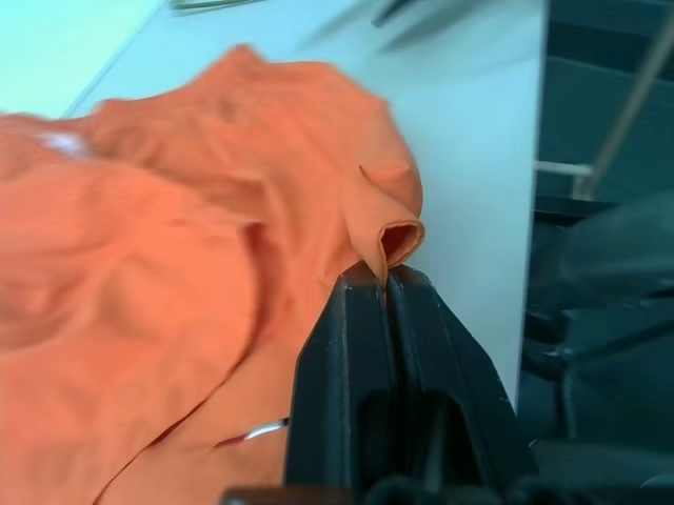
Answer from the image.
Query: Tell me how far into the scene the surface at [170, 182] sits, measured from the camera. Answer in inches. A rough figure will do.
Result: 9 inches
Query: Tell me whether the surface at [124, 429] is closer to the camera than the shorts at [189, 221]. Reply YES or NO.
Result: YES
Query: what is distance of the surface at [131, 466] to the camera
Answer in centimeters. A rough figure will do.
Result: 16 centimeters
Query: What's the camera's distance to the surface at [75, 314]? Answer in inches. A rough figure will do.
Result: 8 inches
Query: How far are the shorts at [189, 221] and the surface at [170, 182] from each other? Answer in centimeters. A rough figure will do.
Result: 3 centimeters
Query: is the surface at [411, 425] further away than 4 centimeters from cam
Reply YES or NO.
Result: YES
